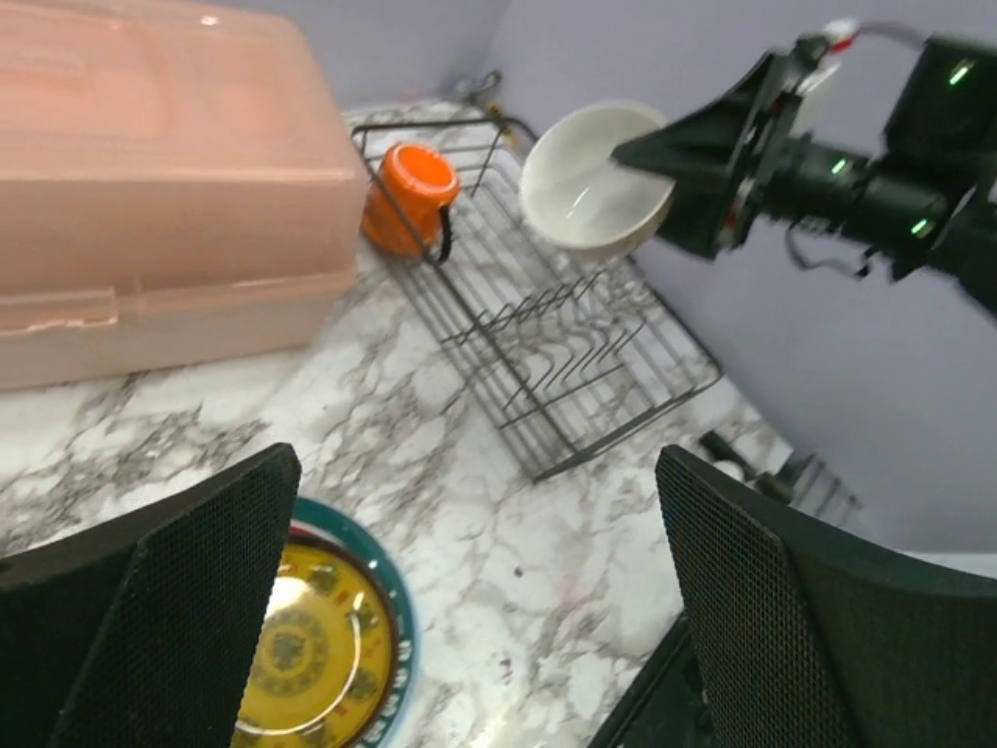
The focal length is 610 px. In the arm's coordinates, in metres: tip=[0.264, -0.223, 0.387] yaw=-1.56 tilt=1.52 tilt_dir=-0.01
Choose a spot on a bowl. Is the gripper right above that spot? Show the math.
Bowl: at (597, 209)
Spot straight below the gripper: (291, 689)
Offset right in the picture: about 0.128 m
Offset up in the picture: about 0.290 m
Picture right, in the arm's axes = (cos(yaw), sin(yaw)) = (cos(-1.56), sin(-1.56)) = (0.011, -1.000)
Picture up, in the arm's axes = (-sin(yaw), cos(yaw)) = (1.000, 0.011)
Move = offset right * picture right + offset up * picture up = 0.128 * (0.011, -1.000) + 0.290 * (1.000, 0.011) = (0.291, -0.125) m
New position = tip + move = (0.264, -0.223) + (0.291, -0.125) = (0.555, -0.348) m
Distance to move = sqrt(0.291^2 + (-0.125)^2) = 0.317 m
Lined up (within 0.02 m)? 0.317 >= 0.02, so no
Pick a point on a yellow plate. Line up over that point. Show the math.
Yellow plate: at (327, 650)
Spot straight below the gripper: (291, 689)
Offset right in the picture: about 0.019 m
Offset up in the picture: about 0.027 m
Picture right, in the arm's axes = (cos(yaw), sin(yaw)) = (cos(-1.56), sin(-1.56)) = (0.011, -1.000)
Picture up, in the arm's axes = (-sin(yaw), cos(yaw)) = (1.000, 0.011)
Move = offset right * picture right + offset up * picture up = 0.019 * (0.011, -1.000) + 0.027 * (1.000, 0.011) = (0.027, -0.019) m
New position = tip + move = (0.264, -0.223) + (0.027, -0.019) = (0.291, -0.242) m
Distance to move = sqrt(0.027^2 + (-0.019)^2) = 0.033 m
Lined up to begin with (within 0.02 m)? 0.033 >= 0.02, so no
